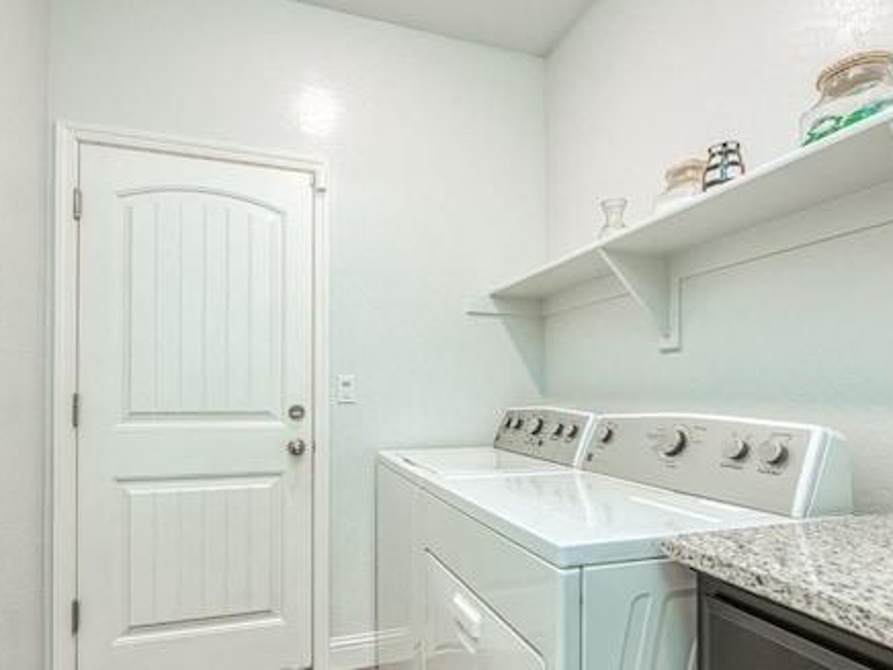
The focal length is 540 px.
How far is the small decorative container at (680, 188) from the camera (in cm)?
145.5
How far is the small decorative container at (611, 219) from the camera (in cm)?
175.0
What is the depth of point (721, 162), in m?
1.31
